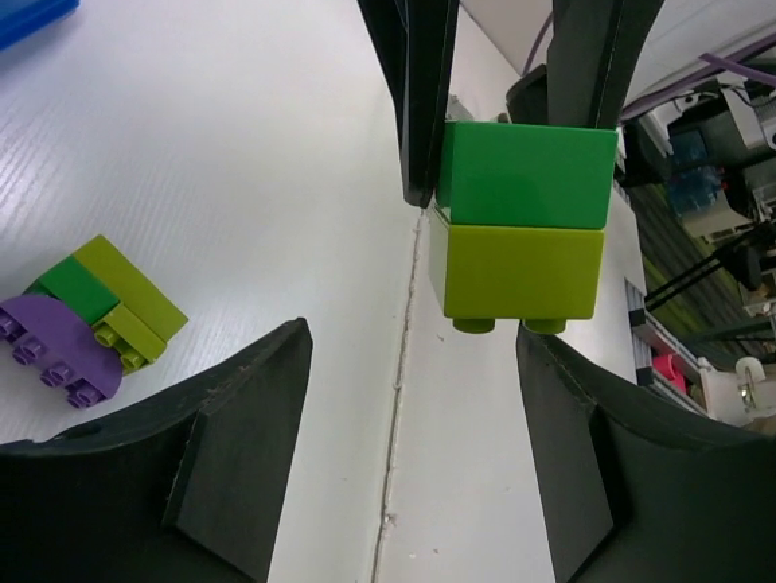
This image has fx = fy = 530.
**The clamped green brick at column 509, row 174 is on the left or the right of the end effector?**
right

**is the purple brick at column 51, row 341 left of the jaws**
yes

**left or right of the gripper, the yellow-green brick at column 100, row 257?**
left

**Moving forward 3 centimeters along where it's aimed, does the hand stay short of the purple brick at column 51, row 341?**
yes

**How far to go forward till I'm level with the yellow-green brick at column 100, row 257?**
3.8 inches

